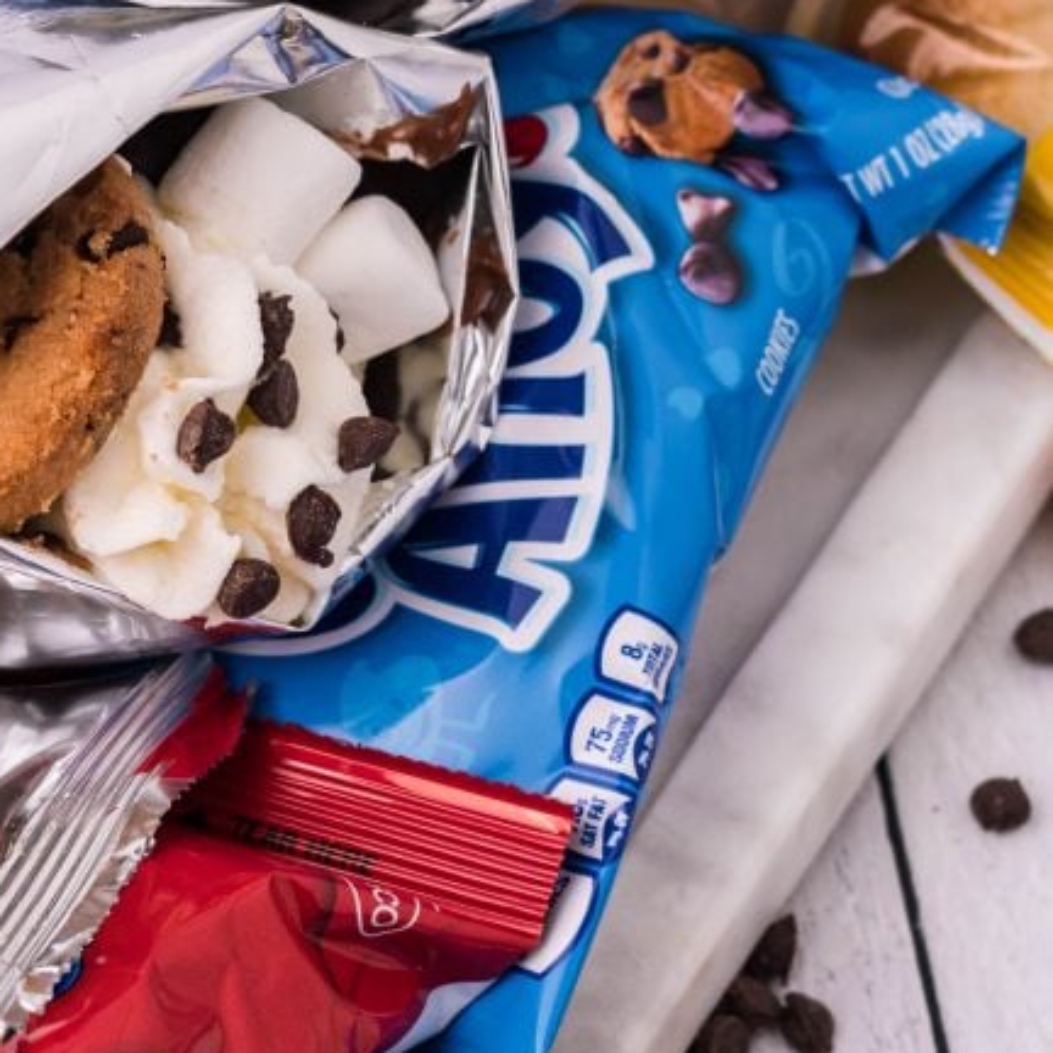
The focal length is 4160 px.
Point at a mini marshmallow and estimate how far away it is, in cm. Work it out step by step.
Location: (257, 179)
Edge pixels: (162, 176), (357, 181)
Span in pixels = √((357 − 162)² + (181 − 176)²) = 195 px
True span ≈ 2.1 cm
Distance from the camera = focal length × true span / span in pixels = 4160 × 2.1 / 195 = 44.8 cm
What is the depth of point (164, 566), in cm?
43.0
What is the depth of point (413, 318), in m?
0.451
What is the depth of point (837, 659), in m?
0.484
